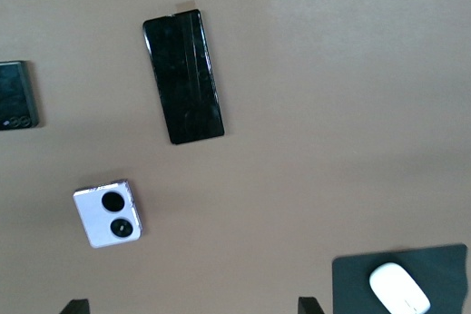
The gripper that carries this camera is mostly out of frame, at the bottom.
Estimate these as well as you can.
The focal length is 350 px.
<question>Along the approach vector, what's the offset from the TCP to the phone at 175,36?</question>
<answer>Approx. 10.9 inches.</answer>
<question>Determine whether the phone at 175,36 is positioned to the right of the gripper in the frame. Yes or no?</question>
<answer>No</answer>
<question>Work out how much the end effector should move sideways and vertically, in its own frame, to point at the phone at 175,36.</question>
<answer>Left by 1.6 inches, then up by 7.9 inches.</answer>
